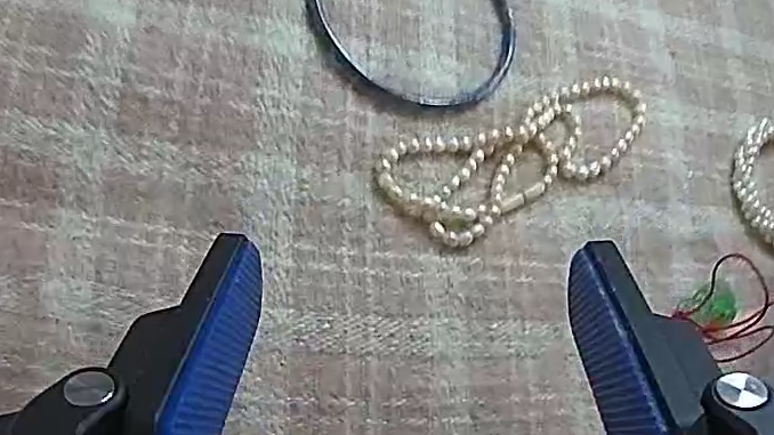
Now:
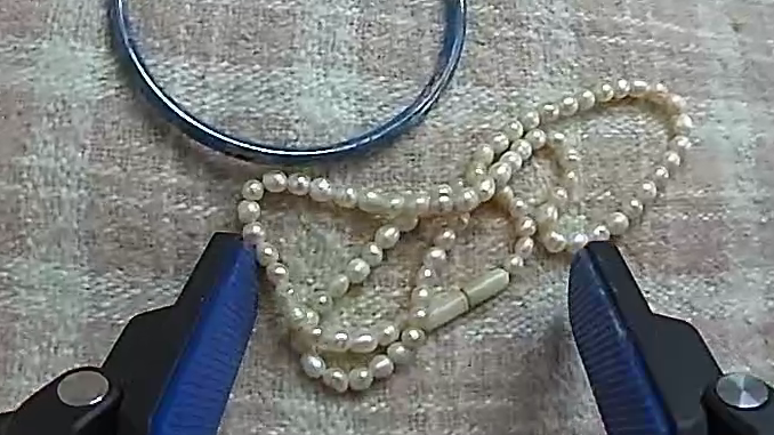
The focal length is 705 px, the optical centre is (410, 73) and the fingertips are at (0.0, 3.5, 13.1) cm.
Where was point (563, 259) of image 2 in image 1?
[573, 181]
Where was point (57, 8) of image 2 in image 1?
out of view
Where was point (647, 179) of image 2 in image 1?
[620, 140]
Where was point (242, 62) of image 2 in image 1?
[390, 44]
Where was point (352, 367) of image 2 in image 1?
[460, 230]
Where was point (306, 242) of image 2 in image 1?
[432, 156]
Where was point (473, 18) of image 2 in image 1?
[518, 34]
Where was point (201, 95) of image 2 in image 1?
[366, 61]
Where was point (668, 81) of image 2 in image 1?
[631, 83]
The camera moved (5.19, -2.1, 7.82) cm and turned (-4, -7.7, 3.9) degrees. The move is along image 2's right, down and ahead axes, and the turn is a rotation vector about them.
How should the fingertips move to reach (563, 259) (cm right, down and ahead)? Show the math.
Same point in image 1: (573, 181)
Lens distortion: small
With the camera's turn undone = (573, 181) rotated by (4, 7.7, -3.9) degrees = (681, 120)
Shift in y = 120 - 259 = -139 px
Pixels from centre = 120 - 73 = 47 px
Depth = (focal length × move down - pixels from centre × move ahead) / shift = (705 × (-2.1) - 47 × 7.82) / (-139) = (-1480.5 - 367.54) / (-139) = -1848.04 / (-139) = 13.3 cm
Right of the camera ≈ 3.0 cm
Down from the camera ≈ 3.7 cm
From the fingertips = (right, down, depth) - fingertips = (3.0, 3.7, 13.3) - (0.0, 3.5, 13.1) = (3.0, 0.2, 0.2) cm
If I closed now, would that point be between the fingertips? maybe
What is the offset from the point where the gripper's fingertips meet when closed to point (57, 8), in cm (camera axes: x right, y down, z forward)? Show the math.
Same point in image 1: out of view, so can't triangulate
Depth by eye ≈ 12.1 cm
Right of the camera ≈ -6.7 cm
Down from the camera ≈ -1.2 cm
From the fingertips = (right, down, depth) - fingertips = (-6.7, -1.2, 12.1) - (0.0, 3.5, 13.1) = (-6.7, -4.7, -1.0) cm
If I closed now, would that point be between the fingertips? no
